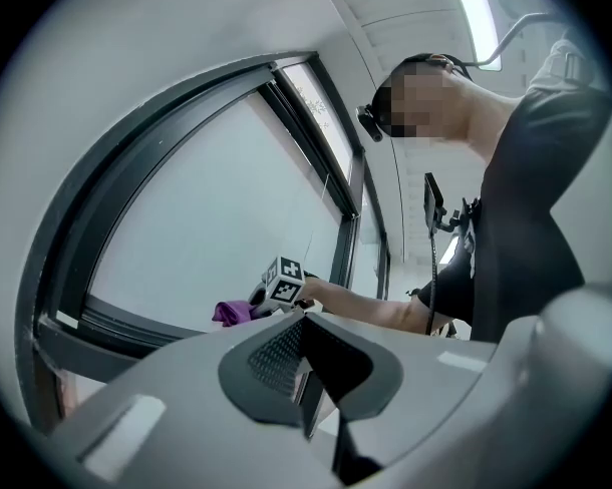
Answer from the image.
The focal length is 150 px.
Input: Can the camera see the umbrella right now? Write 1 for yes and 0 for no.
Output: 0
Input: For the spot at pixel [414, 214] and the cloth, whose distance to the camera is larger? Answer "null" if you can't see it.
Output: the spot at pixel [414, 214]
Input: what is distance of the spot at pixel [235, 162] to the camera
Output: 361 millimeters
